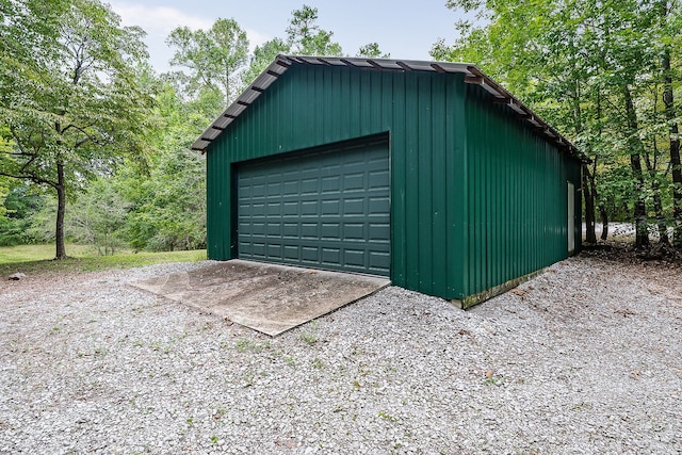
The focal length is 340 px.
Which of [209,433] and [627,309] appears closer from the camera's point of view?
[209,433]

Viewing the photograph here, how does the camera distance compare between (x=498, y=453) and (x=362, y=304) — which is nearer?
(x=498, y=453)

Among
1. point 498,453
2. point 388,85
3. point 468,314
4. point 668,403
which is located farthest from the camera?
point 388,85

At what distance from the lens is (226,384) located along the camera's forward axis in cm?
264

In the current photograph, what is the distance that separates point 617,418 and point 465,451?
1.30 m

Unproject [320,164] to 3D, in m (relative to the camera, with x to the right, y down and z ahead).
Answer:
(-0.38, -1.15, 6.20)

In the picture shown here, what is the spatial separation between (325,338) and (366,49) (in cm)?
2114

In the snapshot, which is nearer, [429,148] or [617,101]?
[429,148]

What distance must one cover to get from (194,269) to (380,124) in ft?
16.0

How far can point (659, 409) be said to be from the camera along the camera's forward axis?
2.56 meters

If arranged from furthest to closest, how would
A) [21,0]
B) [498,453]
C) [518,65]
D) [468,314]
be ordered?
[518,65] > [21,0] > [468,314] > [498,453]

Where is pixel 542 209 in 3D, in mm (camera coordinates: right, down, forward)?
(4273, -383, 7172)

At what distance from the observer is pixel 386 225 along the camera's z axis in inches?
206

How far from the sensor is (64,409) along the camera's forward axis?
2.34m

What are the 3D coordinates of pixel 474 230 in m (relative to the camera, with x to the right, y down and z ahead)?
(1.81, 0.04, 4.59)

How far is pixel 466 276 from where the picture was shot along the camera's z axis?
14.4 ft

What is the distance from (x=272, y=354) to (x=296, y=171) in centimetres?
423

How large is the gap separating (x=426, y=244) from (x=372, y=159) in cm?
169

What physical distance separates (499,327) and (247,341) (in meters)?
2.88

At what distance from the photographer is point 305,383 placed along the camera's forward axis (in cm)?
268

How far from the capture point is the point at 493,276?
5094 mm

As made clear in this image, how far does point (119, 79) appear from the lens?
9.27 metres

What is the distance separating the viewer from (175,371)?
111 inches
